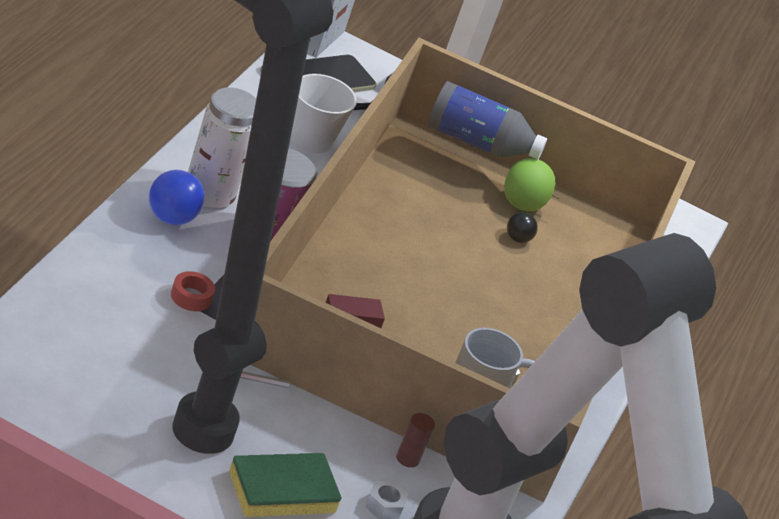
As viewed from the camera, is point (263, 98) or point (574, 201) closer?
point (263, 98)

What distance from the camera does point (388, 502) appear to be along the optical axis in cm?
223.7

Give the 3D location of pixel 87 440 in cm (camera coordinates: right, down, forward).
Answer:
(-31.9, 19.1, 220.9)

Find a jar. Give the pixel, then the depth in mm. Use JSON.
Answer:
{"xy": [223, 145], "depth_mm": 2505}

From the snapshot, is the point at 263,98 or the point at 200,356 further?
the point at 200,356

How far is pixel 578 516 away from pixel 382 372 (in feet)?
3.407

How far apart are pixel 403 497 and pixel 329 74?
799 mm

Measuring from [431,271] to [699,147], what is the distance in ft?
5.637

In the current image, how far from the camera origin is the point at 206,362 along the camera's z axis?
2.177 meters

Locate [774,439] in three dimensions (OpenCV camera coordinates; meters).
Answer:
(0.654, 0.305, 3.553)

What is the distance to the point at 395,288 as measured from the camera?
8.356 feet

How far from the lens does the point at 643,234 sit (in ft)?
9.138

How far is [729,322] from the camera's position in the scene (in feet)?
12.377

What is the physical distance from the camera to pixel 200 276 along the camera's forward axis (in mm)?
2435

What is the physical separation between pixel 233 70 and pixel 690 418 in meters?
2.164

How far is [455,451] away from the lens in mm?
2141

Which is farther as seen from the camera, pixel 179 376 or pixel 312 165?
pixel 312 165

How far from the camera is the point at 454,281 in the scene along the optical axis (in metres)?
2.590

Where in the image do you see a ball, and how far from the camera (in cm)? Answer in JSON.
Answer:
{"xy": [176, 197], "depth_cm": 248.0}
